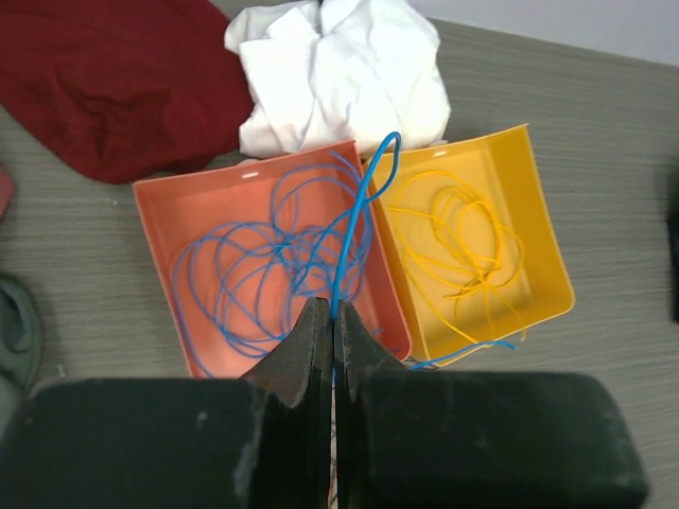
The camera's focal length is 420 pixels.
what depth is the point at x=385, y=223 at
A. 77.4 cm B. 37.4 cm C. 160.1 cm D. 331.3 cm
B
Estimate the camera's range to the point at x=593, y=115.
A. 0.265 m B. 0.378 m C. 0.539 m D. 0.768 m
C
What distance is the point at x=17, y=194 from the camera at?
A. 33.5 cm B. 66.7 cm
A
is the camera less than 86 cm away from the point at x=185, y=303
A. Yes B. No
A
